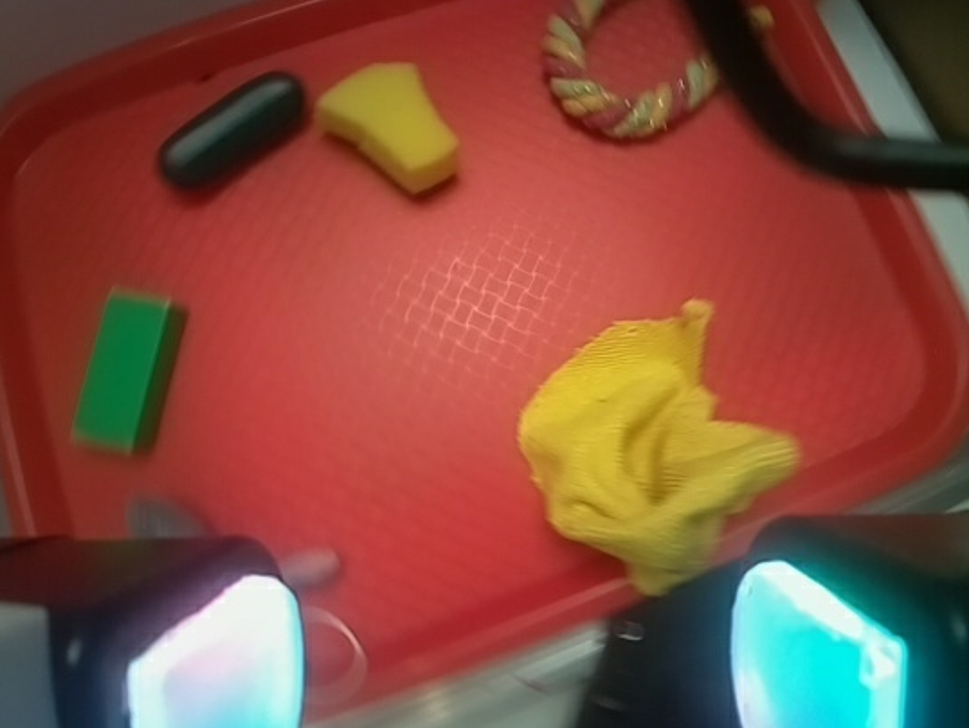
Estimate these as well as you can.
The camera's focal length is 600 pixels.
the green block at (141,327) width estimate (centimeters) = 3.3
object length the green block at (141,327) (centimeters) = 6.5
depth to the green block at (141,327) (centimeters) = 24.3
